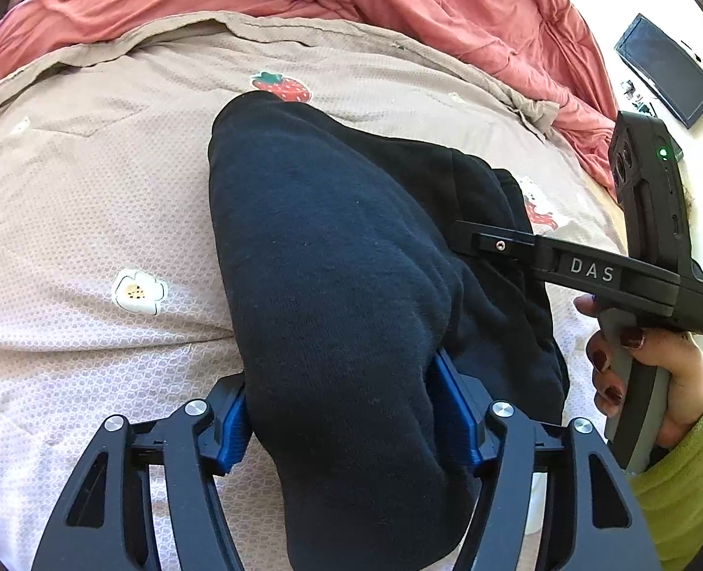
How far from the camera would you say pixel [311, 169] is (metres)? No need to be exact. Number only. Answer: 0.11
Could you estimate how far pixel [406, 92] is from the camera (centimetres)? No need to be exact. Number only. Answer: 31
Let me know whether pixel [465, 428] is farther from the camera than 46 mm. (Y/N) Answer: Y
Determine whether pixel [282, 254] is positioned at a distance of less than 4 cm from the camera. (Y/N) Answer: N
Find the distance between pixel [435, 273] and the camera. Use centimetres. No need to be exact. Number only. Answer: 11
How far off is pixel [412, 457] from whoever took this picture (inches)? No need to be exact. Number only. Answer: 3
